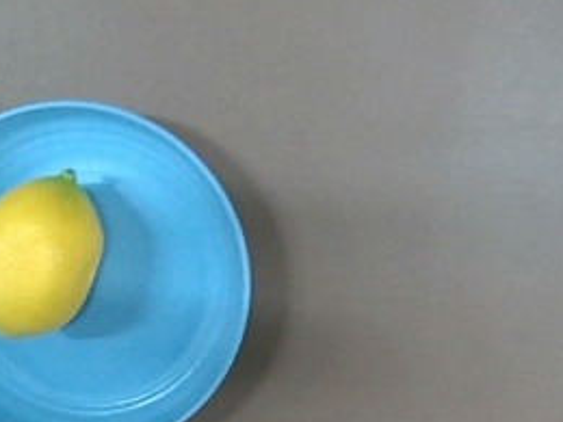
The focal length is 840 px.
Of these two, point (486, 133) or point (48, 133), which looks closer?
point (486, 133)

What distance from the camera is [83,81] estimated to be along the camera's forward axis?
50.1 cm

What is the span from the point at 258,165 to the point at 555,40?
0.181 metres

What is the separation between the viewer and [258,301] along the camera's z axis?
48.8 centimetres

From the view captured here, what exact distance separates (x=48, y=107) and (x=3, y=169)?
0.163 ft

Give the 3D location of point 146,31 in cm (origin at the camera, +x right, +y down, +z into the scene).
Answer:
(-7.4, -10.1, 49.2)

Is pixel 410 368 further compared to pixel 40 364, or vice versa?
pixel 40 364

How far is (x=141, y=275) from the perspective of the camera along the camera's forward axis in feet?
1.619

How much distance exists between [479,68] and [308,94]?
0.318 ft

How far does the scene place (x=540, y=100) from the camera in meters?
0.451

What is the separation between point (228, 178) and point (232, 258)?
0.047 metres

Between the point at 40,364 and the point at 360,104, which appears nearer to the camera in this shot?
the point at 360,104

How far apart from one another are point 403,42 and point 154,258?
0.610ft

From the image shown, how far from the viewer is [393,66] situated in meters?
0.466

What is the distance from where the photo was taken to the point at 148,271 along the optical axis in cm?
49.3

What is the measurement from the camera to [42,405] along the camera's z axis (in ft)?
1.650

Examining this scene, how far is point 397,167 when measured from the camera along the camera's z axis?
46.9 cm

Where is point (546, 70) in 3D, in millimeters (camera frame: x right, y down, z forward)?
(147, -78, 450)

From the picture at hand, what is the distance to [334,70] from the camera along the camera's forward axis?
1.552 ft

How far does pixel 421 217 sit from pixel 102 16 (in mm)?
213

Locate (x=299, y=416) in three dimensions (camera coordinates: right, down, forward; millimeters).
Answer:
(12, 119, 488)
